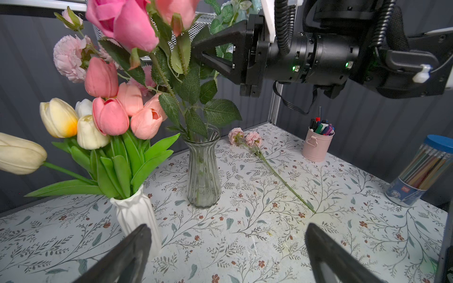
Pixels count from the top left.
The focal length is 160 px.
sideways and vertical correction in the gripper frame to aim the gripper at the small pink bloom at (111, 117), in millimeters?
136 millimeters left; 27 millimeters up

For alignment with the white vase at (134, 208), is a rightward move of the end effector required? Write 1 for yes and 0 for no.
0

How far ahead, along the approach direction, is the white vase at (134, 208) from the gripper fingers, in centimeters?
13.3 centimeters

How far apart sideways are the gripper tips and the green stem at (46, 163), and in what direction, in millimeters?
212 millimeters left

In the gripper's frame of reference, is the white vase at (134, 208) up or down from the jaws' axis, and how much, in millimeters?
133 millimeters down

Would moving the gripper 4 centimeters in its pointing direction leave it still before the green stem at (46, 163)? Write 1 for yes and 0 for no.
1

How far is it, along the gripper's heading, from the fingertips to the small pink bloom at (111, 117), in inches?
4.6 inches

